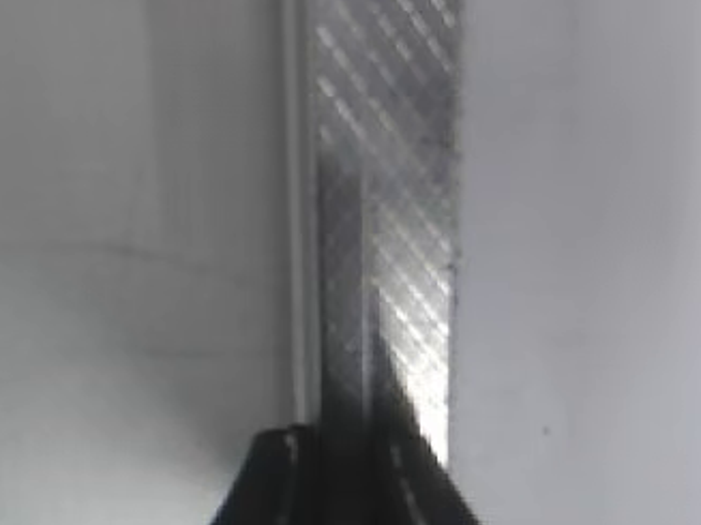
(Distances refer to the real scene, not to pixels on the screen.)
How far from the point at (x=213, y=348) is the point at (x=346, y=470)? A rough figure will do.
2 centimeters
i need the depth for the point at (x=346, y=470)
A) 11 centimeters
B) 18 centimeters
A
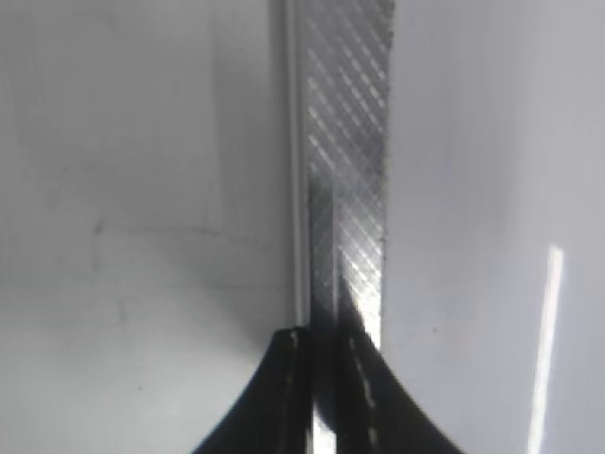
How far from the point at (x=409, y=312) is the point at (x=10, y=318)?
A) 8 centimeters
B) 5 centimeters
A
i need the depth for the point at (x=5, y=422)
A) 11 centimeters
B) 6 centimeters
A
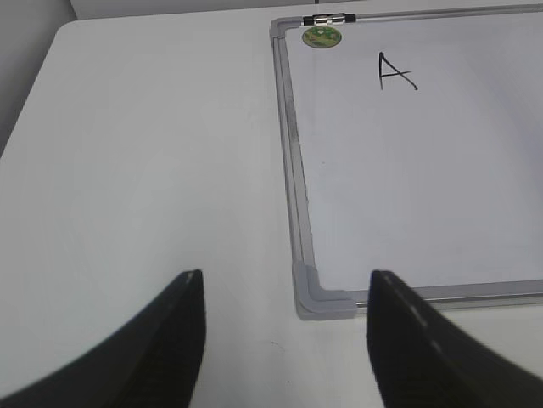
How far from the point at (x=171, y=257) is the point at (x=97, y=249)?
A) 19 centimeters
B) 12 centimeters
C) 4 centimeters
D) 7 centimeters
D
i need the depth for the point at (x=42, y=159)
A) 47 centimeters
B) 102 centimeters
A
